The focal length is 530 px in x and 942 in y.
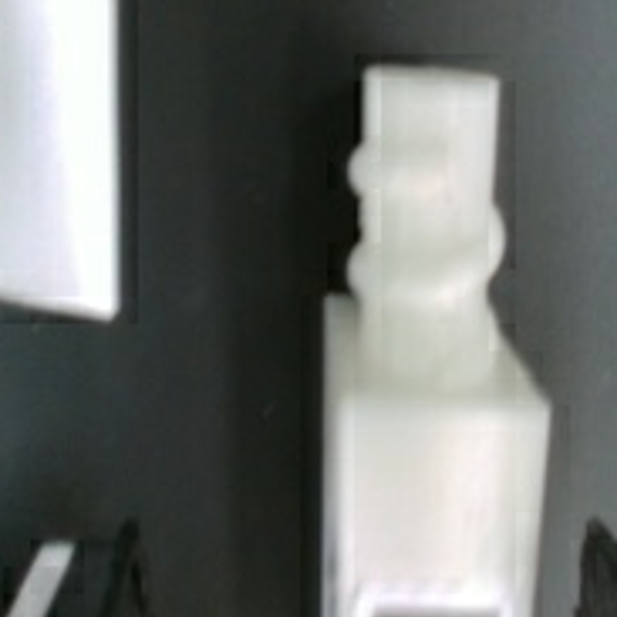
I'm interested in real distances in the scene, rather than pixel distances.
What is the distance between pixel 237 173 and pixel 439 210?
1.61 inches

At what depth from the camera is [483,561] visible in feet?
0.28

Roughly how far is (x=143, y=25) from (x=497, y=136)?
0.227 ft

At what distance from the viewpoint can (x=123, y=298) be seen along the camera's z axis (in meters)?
0.11

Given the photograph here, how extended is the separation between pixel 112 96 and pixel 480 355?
0.07m

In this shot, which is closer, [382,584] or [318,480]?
[382,584]

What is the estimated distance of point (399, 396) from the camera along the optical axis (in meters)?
0.08

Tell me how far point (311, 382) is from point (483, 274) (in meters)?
0.04

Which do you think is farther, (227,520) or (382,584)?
(227,520)

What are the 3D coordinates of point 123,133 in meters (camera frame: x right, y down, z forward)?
(-0.035, -0.019, 0.103)

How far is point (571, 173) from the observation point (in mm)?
106

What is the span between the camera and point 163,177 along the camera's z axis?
4.12 inches

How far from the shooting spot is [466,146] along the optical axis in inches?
3.34

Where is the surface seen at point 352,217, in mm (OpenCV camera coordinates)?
(9, -10, 107)

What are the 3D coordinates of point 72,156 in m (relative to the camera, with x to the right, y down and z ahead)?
(-0.045, -0.016, 0.103)

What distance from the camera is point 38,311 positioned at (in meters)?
0.11

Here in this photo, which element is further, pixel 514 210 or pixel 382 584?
pixel 514 210

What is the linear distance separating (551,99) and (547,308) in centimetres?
2.5

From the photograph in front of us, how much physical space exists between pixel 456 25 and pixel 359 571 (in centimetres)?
6.0

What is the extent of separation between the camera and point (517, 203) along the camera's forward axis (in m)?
0.11

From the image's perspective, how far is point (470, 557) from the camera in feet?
0.28
